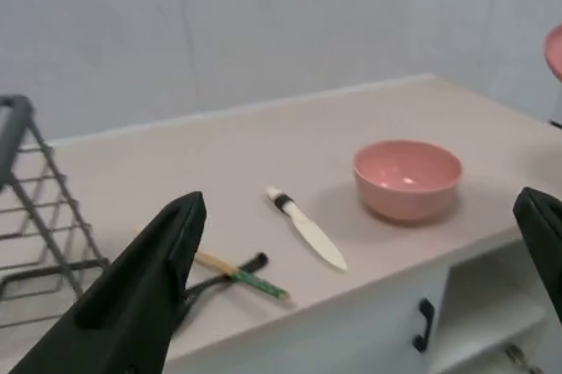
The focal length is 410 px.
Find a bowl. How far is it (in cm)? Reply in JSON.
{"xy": [406, 178], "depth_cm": 62.5}
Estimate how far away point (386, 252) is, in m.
0.519
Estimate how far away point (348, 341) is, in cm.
54.2
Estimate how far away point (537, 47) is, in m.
1.263
